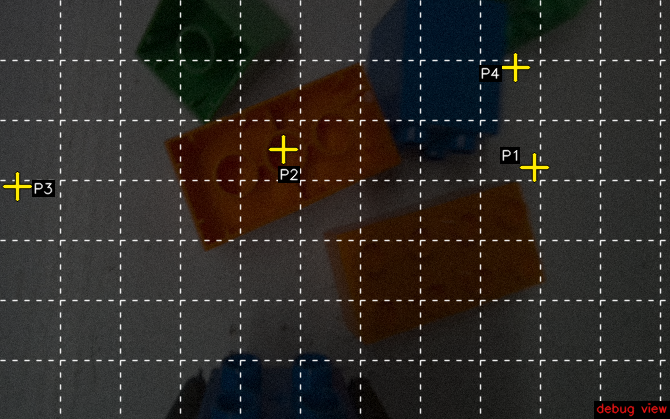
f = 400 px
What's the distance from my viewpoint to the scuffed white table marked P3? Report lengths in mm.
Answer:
about 116 mm
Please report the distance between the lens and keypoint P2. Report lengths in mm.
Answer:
about 122 mm
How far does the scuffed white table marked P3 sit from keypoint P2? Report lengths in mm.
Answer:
about 86 mm
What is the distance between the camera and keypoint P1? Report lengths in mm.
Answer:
about 166 mm
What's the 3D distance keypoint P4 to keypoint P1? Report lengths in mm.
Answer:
about 37 mm
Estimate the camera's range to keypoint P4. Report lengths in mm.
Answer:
about 164 mm
